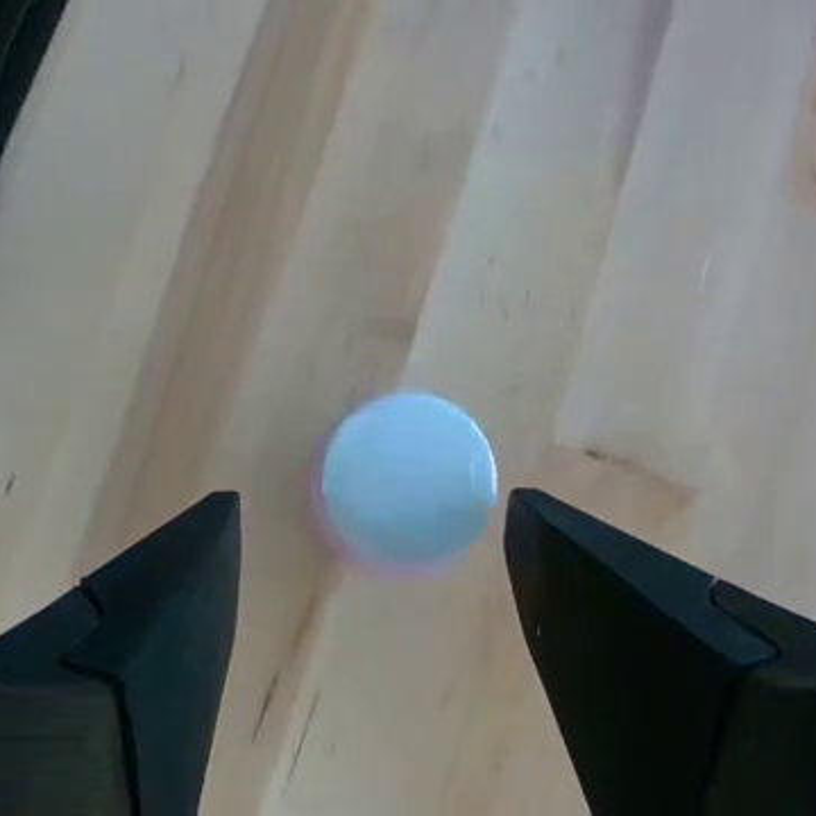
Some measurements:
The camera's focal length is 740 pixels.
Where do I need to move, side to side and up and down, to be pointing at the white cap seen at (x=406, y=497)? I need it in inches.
Right: 0.1 in / up: 0.1 in.
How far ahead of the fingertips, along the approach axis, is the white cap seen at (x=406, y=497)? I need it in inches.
0.2 in.
